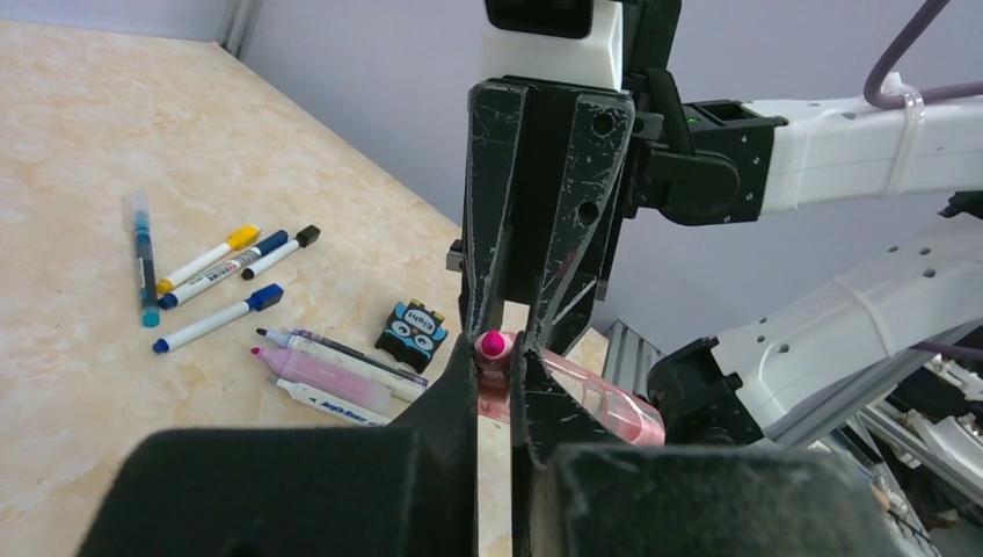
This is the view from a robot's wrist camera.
| TCP to the pink highlighter at pixel (298, 368) along tool axis | 98 mm. |
| finger-to-yellow-capped pen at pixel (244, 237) gap | 356 mm. |
| the blue pen cap at pixel (275, 240) separation from fingertips | 362 mm. |
| sideways move to the pink highlighter at pixel (298, 368) | Left 142 mm. |
